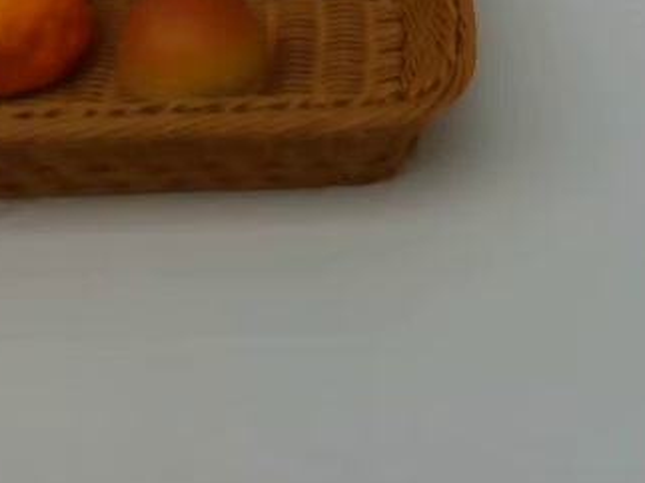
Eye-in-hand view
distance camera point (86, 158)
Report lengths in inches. Maybe 19.8 in.
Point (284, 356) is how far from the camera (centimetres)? Roughly 46.5 cm from the viewpoint.
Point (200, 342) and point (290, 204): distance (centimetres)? It's about 8.1 cm.
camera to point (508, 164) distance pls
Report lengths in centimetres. The camera is 52.7 cm from point (508, 164).
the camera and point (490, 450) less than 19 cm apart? No.
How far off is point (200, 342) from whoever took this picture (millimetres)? Roughly 475 mm from the viewpoint.
